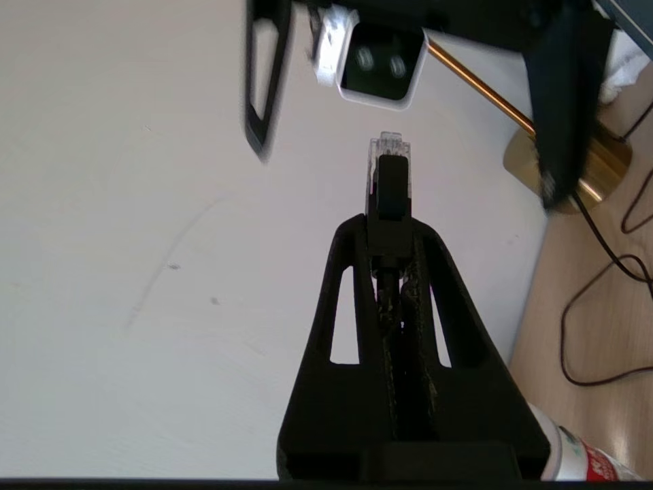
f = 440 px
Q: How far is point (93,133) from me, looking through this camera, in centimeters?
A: Around 40.4 cm.
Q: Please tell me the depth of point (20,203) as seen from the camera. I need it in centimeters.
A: Around 36.7 cm.
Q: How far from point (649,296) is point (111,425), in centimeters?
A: Around 47.8 cm.
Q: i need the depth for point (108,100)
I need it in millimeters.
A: Around 418 mm.
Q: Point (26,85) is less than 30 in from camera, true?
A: Yep.
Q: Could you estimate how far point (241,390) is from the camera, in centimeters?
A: Around 38.5 cm.
